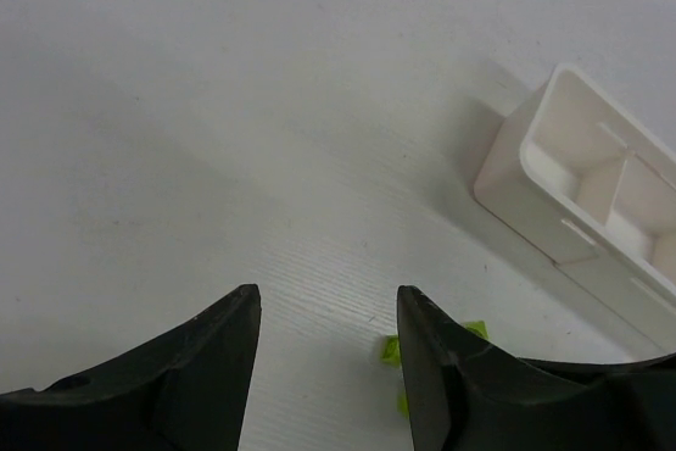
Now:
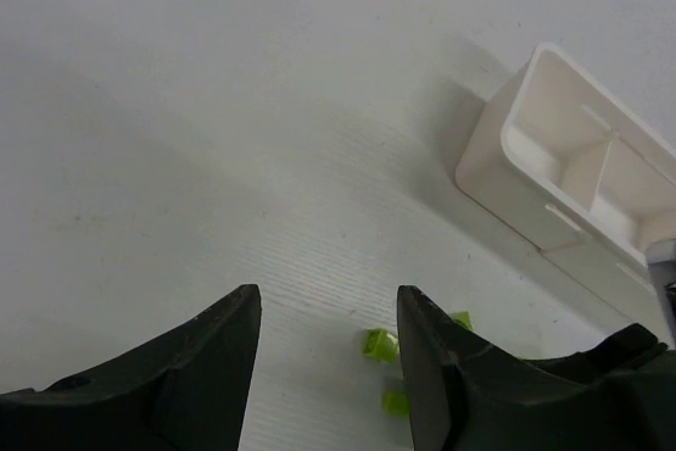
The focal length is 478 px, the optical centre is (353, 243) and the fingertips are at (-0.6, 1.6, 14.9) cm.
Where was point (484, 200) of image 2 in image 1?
[501, 213]
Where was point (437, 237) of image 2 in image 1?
[455, 247]
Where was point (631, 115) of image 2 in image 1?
[647, 134]
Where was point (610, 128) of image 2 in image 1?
[627, 146]
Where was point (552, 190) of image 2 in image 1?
[568, 205]
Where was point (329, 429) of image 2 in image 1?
[350, 431]
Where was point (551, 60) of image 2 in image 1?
[570, 79]
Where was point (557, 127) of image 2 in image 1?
[574, 144]
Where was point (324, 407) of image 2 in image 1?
[344, 410]
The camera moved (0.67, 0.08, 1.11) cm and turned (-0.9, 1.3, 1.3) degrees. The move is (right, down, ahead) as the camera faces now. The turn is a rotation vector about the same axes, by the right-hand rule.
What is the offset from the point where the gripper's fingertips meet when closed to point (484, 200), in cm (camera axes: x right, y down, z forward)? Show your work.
In image 1: (501, 213)
Lens distortion: small
With the camera's turn undone = (501, 213) rotated by (0.9, -1.3, -1.3) degrees = (489, 202)
Parallax in x = 489 - 484 = 5 px, too small to triangulate
Depth by eye ≈ 31.3 cm
Right of the camera = (x - centre x) × depth / focal length = (484 - 353) × 31.3 / 478 = 8.6 cm
Down from the camera = (y - centre y) × depth / focal length = (200 - 243) × 31.3 / 478 = -2.8 cm
From the fingertips = (right, down, depth) - fingertips = (8.6, -2.8, 31.3) - (-0.6, 1.6, 14.9) = (9.2, -4.4, 16.4) cm
If I closed now, would that point be between the fingertips? no
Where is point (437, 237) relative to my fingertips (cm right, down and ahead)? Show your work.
In image 1: (455, 247)
Lens distortion: small
With the camera's turn undone = (455, 247) rotated by (0.9, -1.3, -1.3) degrees = (444, 237)
Parallax in x = 444 - 437 = 7 px, too small to triangulate
Depth by eye ≈ 30.6 cm
Right of the camera = (x - centre x) × depth / focal length = (437 - 353) × 30.6 / 478 = 5.4 cm
Down from the camera = (y - centre y) × depth / focal length = (237 - 243) × 30.6 / 478 = -0.4 cm
From the fingertips = (right, down, depth) - fingertips = (5.4, -0.4, 30.6) - (-0.6, 1.6, 14.9) = (6.0, -2.0, 15.7) cm
If I closed now, would that point be between the fingertips? no
